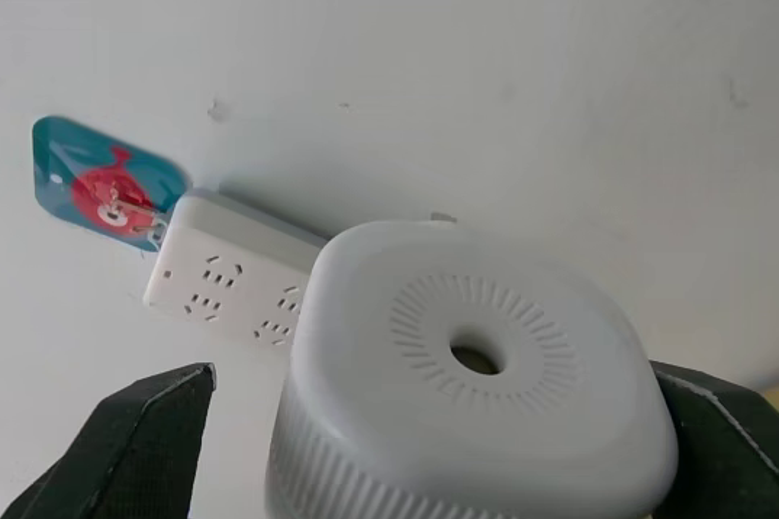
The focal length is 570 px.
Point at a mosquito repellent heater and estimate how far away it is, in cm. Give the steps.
Location: (472, 441)
Endpoints: (283, 395), (671, 483)
Size in pixels = √((671 − 283)² + (483 − 395)²) = 398 px
True size ≈ 5.3 cm
Depth = focal length × true size / size in pixels = 570 × 5.3 / 398 = 7.6 cm
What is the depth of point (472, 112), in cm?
25.7
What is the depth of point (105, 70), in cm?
25.7
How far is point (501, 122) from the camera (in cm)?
25.9
